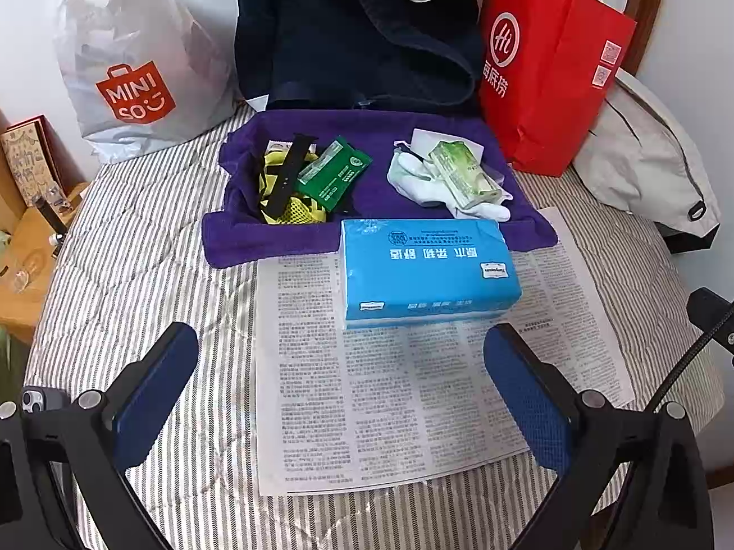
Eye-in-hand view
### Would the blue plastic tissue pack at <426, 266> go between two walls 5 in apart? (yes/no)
yes

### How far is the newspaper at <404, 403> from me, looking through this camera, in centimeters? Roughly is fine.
26 cm

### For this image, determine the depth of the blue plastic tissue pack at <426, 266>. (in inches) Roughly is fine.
11 in

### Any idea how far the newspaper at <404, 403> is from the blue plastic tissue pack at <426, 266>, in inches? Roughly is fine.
5 in

